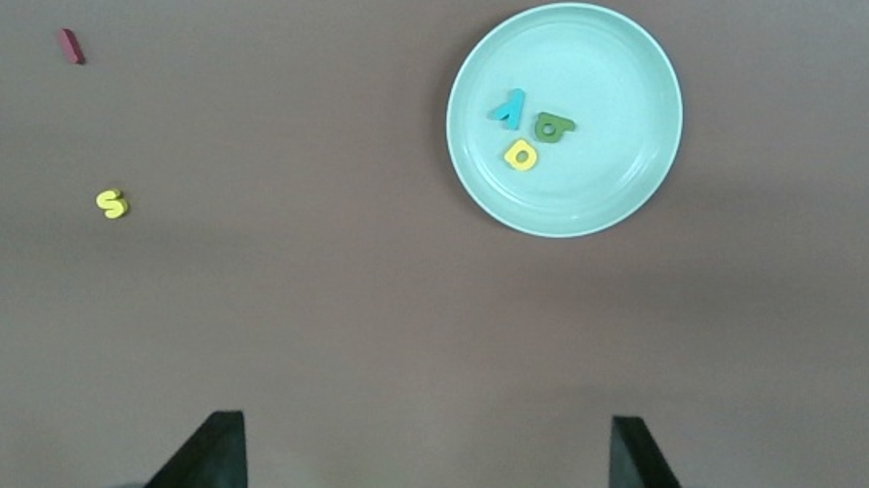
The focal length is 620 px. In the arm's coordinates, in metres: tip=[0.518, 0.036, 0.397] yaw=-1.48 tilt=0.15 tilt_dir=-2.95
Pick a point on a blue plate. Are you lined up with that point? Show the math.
Blue plate: at (587, 71)
Where the gripper would land: (449, 156)
Offset right in the picture ≈ 0.119 m
Offset up in the picture ≈ 0.068 m
Picture right, in the arm's axes = (cos(yaw), sin(yaw)) = (cos(-1.48), sin(-1.48)) = (0.091, -0.996)
Picture up, in the arm's axes = (-sin(yaw), cos(yaw)) = (0.996, 0.091)
Move = offset right · picture right + offset up · picture up = 0.119 · (0.091, -0.996) + 0.068 · (0.996, 0.091) = (0.079, -0.112) m
Goal = tip + move = (0.518, 0.036) + (0.079, -0.112) = (0.597, -0.076) m
Length of the move = √(0.079² + (-0.112)²) = 0.137 m
Lined up (within 0.02 m)? 0.137 ≥ 0.02, so no
